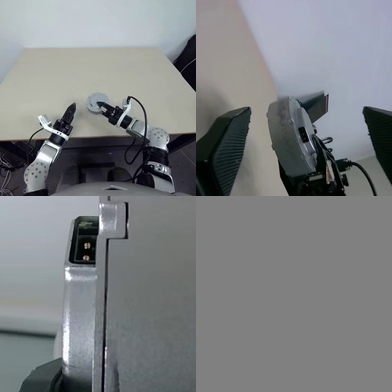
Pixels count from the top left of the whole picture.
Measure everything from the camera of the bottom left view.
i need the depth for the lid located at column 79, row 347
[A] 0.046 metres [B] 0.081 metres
B
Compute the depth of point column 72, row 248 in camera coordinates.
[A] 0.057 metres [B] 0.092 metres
B
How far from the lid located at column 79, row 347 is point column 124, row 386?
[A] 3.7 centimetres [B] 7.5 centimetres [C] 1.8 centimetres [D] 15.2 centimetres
C
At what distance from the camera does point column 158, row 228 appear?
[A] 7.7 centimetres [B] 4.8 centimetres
A
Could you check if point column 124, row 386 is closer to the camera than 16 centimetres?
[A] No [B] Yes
B
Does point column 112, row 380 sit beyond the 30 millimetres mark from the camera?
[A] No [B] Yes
B
